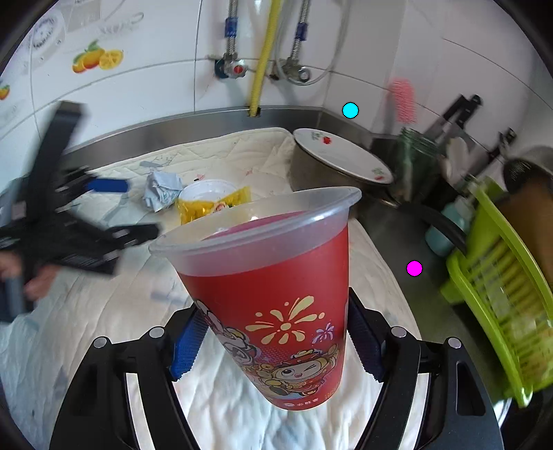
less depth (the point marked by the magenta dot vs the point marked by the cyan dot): the point marked by the magenta dot
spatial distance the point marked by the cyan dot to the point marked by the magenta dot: 37 cm
